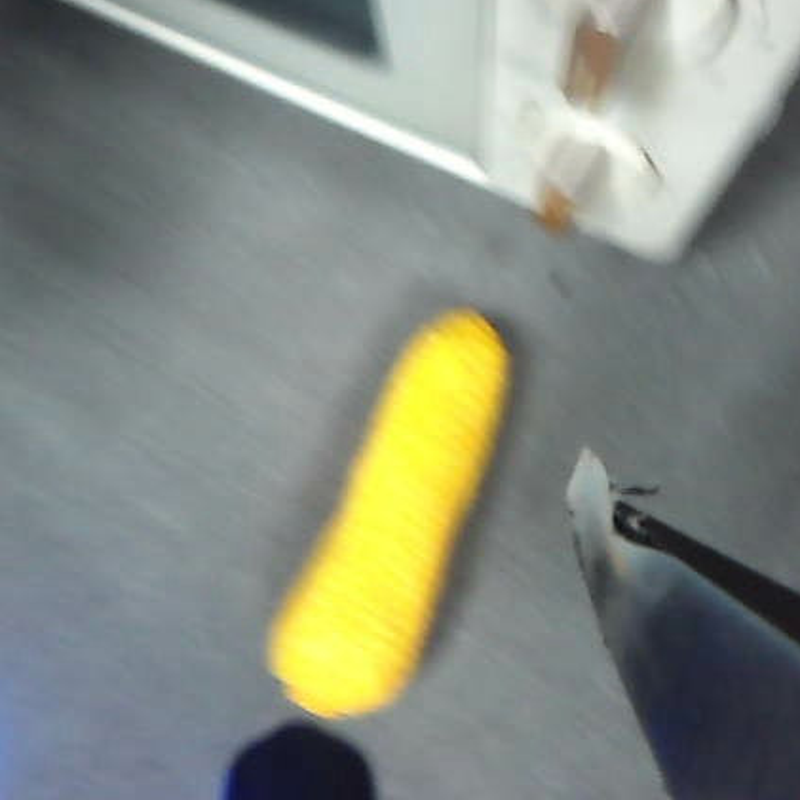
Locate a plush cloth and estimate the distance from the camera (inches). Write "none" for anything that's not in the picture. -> none
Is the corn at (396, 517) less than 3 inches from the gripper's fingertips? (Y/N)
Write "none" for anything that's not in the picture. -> N.
